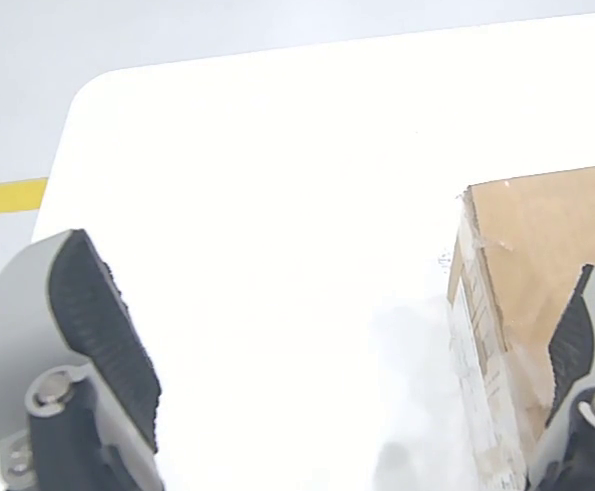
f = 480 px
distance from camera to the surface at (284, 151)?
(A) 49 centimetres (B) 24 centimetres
A

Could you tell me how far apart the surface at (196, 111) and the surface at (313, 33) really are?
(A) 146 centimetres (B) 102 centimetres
B

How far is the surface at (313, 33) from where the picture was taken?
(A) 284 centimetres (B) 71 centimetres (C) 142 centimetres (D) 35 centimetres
C

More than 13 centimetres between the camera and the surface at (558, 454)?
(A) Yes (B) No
B

